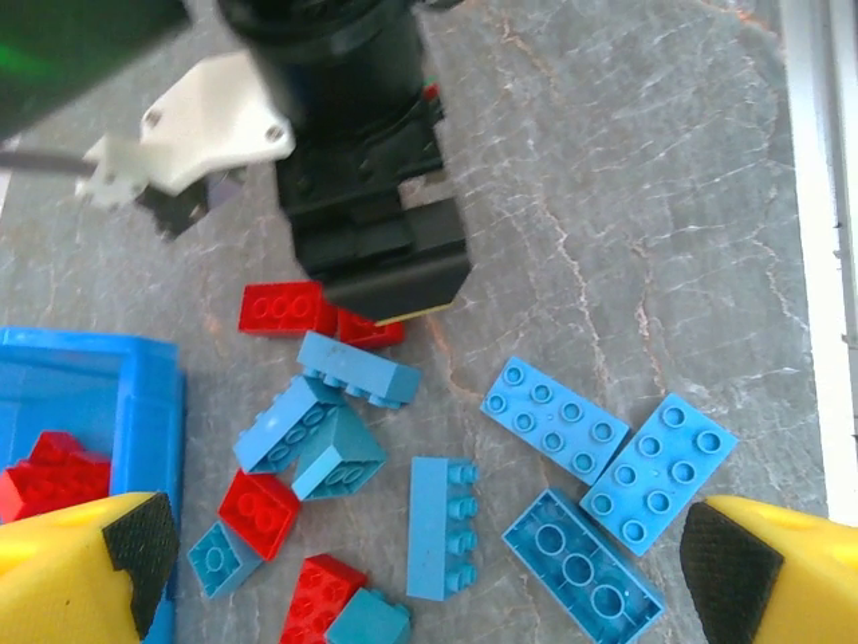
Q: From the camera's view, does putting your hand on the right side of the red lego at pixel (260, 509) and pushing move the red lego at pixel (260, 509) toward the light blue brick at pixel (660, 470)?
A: no
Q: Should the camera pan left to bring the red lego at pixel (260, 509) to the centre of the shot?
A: yes
